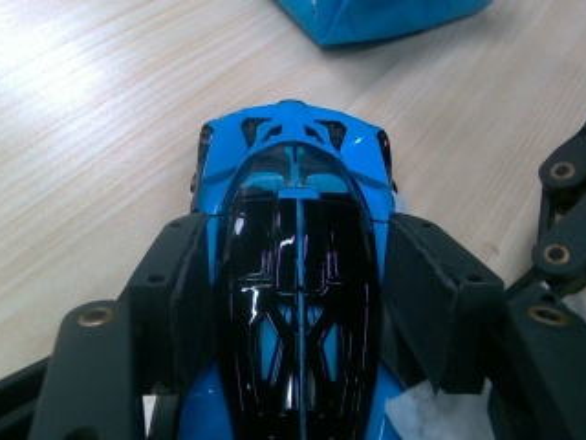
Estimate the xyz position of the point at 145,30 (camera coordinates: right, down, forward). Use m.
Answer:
(-0.080, -0.103, 0.209)

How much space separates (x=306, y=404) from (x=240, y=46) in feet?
0.599

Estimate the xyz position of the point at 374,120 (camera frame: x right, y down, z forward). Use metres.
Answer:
(0.036, -0.045, 0.183)

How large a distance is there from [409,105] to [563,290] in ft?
0.380

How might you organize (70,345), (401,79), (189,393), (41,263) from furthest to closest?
(401,79) > (41,263) > (189,393) > (70,345)

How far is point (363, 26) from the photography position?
193mm

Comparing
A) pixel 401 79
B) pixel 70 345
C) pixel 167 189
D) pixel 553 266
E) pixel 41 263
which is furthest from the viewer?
pixel 401 79

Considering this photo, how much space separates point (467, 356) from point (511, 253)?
0.095 metres

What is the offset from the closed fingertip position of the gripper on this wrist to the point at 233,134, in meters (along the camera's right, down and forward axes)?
(-0.020, -0.036, 0.016)

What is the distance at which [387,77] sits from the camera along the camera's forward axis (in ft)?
0.658

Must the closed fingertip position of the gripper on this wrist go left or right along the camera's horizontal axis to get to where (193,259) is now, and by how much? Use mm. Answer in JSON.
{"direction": "left", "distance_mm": 20}

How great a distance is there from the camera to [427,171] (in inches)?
6.65

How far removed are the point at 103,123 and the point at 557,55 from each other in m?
0.234

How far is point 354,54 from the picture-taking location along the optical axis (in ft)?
0.686

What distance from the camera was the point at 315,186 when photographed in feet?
0.370

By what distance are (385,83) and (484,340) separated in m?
0.156

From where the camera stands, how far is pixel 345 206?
102 mm

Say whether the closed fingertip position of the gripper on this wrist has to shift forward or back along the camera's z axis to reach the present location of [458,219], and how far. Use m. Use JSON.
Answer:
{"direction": "forward", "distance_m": 0.043}

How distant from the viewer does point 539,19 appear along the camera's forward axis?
0.241m

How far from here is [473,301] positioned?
0.066 m

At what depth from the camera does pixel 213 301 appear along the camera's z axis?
0.292ft

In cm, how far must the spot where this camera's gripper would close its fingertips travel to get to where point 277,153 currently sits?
3.1

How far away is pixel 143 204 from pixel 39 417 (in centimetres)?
11.1

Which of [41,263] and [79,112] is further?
[79,112]

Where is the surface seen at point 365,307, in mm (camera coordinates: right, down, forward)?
(16, 19, 89)

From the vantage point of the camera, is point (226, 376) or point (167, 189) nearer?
point (226, 376)

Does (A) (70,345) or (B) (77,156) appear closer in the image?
(A) (70,345)
